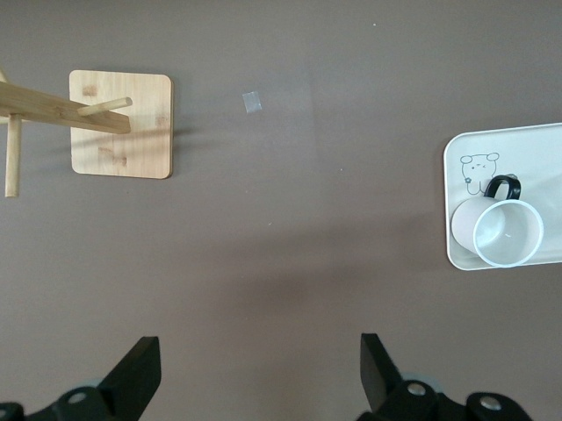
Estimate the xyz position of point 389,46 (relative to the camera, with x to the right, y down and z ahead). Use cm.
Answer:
(15.9, -25.4, 50.9)

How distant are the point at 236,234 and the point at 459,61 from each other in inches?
17.14

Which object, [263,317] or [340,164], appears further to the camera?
[263,317]

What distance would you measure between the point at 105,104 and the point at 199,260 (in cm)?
27.8

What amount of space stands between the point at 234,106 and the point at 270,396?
1.641 feet

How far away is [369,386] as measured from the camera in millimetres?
133

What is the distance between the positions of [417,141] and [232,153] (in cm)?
29.1

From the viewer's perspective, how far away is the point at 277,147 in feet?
1.761

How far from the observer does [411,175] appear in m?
0.537

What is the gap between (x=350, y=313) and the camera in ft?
1.877

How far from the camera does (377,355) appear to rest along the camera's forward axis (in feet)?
0.417

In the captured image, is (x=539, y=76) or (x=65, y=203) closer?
(x=539, y=76)

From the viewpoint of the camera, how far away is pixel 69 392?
105 mm

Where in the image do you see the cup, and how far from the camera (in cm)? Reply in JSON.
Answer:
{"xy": [505, 230], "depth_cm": 54.2}

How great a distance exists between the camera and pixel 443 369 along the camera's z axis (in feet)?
1.905

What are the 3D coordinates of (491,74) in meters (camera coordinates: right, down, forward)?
(0.314, -0.211, 0.510)

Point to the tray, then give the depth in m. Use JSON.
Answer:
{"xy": [527, 146], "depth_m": 0.522}

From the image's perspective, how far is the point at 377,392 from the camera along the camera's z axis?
121 mm

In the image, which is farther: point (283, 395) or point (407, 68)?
point (283, 395)
